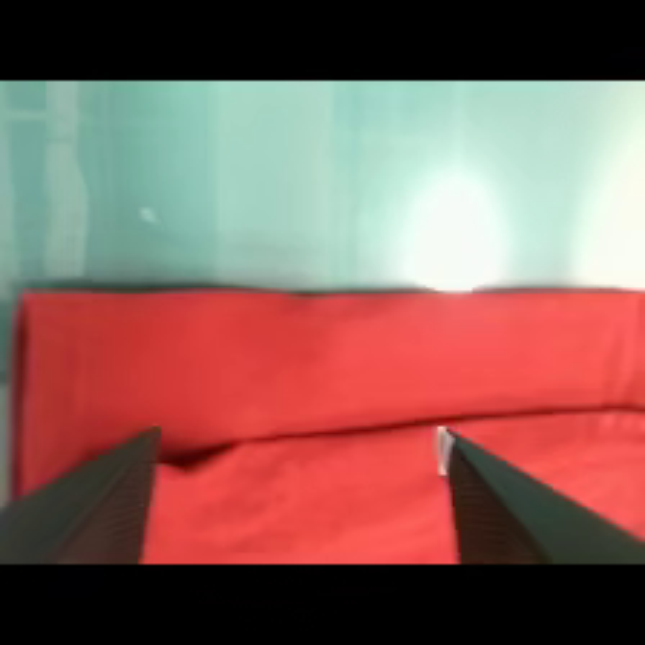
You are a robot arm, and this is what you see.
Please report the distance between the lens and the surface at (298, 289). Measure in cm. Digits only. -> 30.6
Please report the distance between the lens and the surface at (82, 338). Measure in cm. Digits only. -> 26.3
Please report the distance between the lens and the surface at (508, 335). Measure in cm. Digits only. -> 36.3
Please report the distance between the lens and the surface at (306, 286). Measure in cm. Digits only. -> 30.7
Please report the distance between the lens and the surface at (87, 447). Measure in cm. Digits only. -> 27.2
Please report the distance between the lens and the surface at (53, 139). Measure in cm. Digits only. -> 24.8
